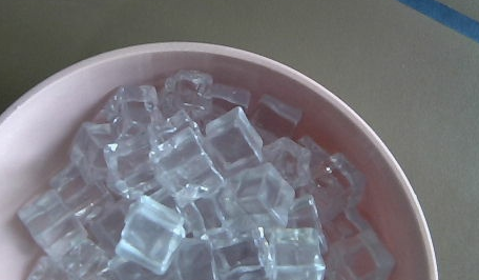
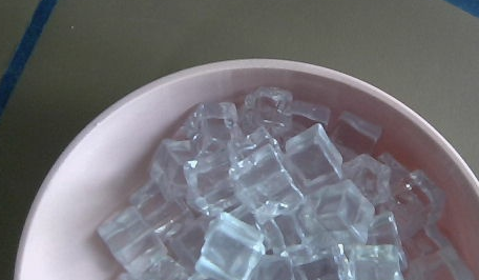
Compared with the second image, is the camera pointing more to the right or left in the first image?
right

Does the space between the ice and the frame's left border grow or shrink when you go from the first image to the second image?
grow

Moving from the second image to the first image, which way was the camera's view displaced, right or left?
right

